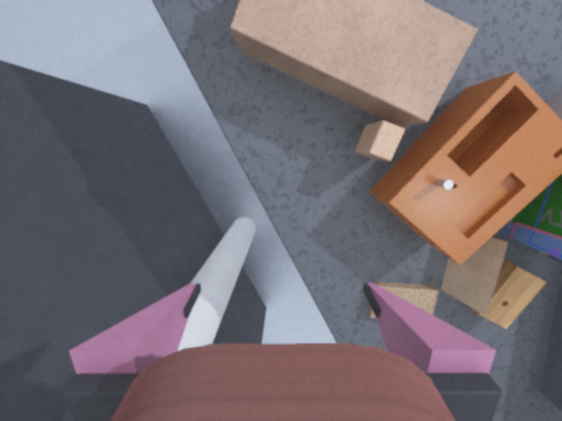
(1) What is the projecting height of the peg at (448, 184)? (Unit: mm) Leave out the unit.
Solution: 14
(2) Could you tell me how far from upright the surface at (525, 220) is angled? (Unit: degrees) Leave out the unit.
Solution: 0
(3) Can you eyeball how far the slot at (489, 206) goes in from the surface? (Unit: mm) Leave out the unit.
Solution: 8
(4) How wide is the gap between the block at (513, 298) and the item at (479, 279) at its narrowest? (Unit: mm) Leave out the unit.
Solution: 15
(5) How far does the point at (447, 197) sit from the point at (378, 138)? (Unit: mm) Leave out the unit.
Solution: 78
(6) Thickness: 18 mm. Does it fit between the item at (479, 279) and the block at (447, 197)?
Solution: no
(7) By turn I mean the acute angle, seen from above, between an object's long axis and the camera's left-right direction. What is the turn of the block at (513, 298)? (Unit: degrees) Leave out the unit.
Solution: 62
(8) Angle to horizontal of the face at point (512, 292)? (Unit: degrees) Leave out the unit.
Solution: 0
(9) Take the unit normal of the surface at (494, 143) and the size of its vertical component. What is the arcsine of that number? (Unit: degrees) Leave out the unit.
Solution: 1
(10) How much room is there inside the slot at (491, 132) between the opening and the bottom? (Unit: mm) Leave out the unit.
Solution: 38
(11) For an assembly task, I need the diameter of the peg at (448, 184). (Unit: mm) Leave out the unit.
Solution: 7
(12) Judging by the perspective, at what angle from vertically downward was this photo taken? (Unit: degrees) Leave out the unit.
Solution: 14
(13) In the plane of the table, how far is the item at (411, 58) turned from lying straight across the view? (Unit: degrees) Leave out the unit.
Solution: 24
